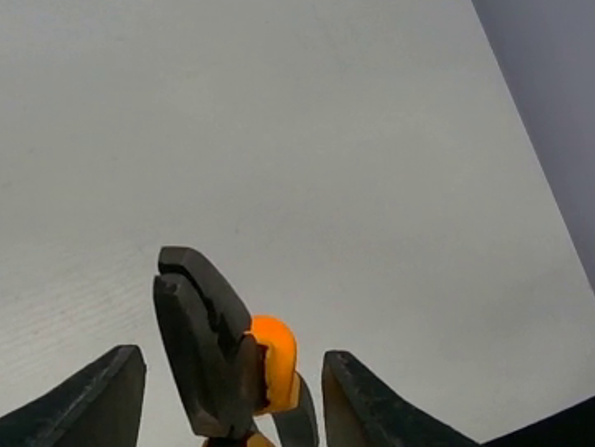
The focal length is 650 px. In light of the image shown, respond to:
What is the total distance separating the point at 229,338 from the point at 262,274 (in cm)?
30.8

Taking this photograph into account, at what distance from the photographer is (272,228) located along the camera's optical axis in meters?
0.44

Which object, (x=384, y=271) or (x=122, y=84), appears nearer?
(x=122, y=84)

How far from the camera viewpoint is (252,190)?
1.433 feet

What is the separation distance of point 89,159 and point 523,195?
0.43m

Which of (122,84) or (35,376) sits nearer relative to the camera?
(35,376)

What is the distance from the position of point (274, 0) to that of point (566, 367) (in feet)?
1.35

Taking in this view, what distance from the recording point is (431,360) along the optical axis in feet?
1.61

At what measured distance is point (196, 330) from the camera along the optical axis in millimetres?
102

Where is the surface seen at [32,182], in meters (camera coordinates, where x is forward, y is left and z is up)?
(0.346, 0.145, 0.022)

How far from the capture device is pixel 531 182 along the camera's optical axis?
653mm

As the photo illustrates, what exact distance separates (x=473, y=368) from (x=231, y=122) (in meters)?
0.27

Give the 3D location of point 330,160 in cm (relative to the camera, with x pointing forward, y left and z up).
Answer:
(49.0, -2.4, 4.6)

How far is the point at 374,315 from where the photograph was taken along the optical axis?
47.1 cm

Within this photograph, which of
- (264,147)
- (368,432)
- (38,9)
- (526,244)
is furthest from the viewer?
(526,244)

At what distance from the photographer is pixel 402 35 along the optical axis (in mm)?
592

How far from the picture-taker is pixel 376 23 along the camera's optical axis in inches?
22.64

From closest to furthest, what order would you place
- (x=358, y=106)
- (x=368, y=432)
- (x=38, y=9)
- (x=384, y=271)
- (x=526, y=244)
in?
(x=368, y=432) < (x=38, y=9) < (x=384, y=271) < (x=358, y=106) < (x=526, y=244)

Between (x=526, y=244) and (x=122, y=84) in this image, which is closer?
(x=122, y=84)

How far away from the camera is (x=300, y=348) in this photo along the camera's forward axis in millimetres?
422

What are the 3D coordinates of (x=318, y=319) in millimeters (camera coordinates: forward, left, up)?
(438, -14, -66)

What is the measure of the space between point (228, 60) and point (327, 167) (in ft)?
0.34
